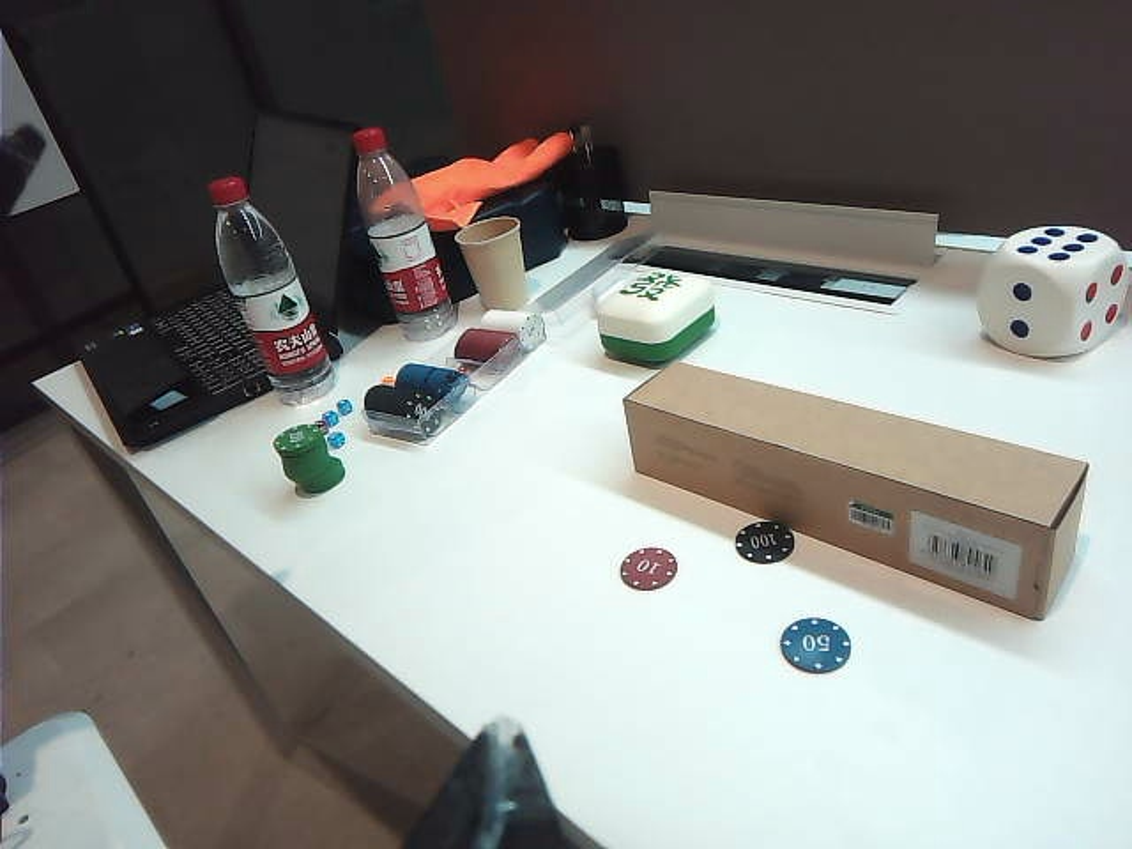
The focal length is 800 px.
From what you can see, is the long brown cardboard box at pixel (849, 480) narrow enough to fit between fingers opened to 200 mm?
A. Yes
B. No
A.

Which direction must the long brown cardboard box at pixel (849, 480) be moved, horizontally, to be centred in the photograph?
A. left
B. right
A.

